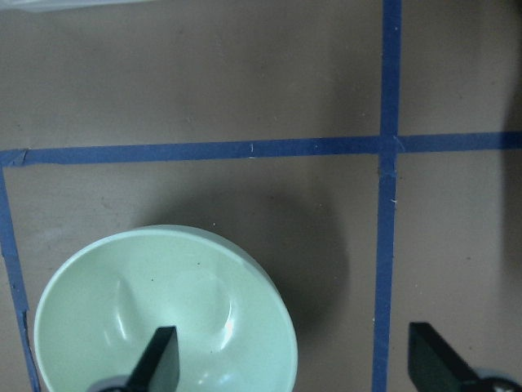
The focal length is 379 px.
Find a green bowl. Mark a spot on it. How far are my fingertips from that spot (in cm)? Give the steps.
Where the fingertips would meet: at (290, 332), depth ≈ 16.0 cm
Green bowl: at (164, 302), depth ≈ 24.3 cm
Forward = object depth − fingertip depth = 24.3 − 16.0 = 8.3 cm
Right of the fingertips ≈ -7.5 cm
Down from the fingertips ≈ 1.1 cm
Total distance = √(forward² + right² + down²) = √(8.3² + (-7.5)² + 1.1²) = 11.2 cm
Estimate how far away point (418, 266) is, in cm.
23.2
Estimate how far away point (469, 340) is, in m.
0.243
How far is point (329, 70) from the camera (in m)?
0.208
